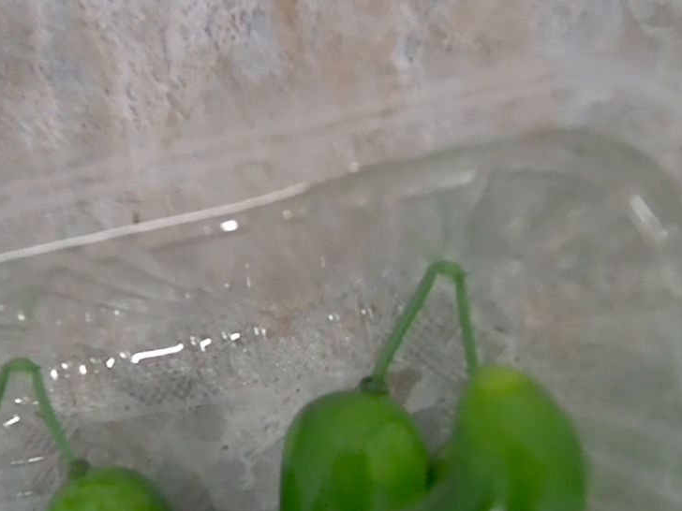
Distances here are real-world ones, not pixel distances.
The spot at pixel (672, 79) from the spot at pixel (654, 55), distance?
=> 0.2 inches.
In this picture, how far from the camera is the spot at pixel (672, 79)?
=> 4.5 inches.
From the camera, how far is the spot at pixel (654, 55)?
=> 4.5 inches.
